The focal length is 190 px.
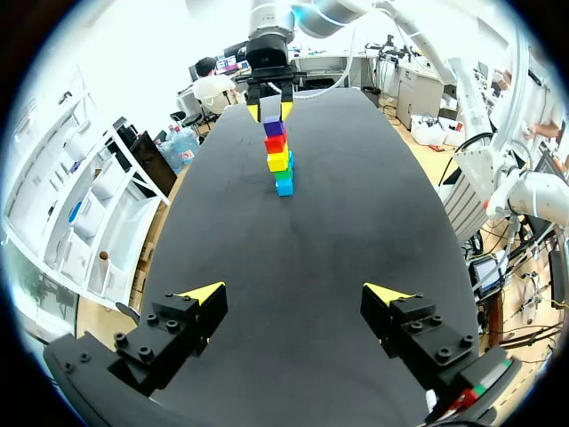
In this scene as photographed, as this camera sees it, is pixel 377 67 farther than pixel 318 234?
Yes

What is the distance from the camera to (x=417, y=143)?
1574mm

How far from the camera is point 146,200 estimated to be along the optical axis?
4.915 feet

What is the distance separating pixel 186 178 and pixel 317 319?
536 millimetres

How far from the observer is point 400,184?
36.6 centimetres

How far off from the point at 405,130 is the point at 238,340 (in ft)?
7.823

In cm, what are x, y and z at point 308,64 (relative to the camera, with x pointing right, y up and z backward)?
(24.1, 232.9, -212.8)

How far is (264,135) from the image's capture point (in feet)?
1.853

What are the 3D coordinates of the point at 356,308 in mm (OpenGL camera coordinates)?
(96, -137, -250)

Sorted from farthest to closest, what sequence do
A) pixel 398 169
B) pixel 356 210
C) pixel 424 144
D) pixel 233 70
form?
pixel 233 70
pixel 424 144
pixel 398 169
pixel 356 210

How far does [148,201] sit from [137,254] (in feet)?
1.989

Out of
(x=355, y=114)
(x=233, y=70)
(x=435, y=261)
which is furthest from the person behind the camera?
(x=233, y=70)

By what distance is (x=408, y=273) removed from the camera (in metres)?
0.260

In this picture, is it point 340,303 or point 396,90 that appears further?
point 396,90

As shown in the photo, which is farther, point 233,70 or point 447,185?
point 233,70

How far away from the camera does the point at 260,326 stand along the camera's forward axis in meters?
0.257

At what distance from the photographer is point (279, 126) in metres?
0.313

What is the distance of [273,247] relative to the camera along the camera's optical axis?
0.335 meters

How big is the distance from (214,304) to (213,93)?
2250 mm

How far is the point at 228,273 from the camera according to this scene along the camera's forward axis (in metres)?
0.319

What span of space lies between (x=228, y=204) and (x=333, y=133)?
360 millimetres

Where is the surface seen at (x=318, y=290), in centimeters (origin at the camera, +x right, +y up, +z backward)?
(4.0, -11.4, -27.8)

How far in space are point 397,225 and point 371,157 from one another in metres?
0.201
